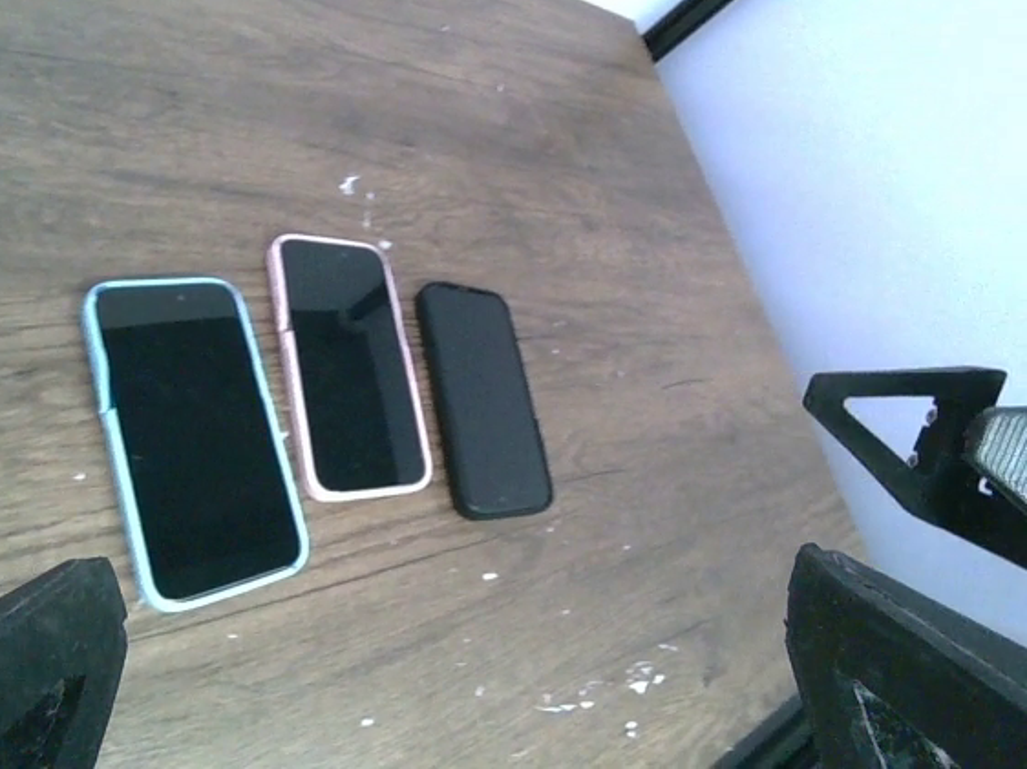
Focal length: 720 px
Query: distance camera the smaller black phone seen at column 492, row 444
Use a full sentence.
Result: Along the camera's viewing axis, the smaller black phone seen at column 492, row 444 is 43.7 centimeters out.
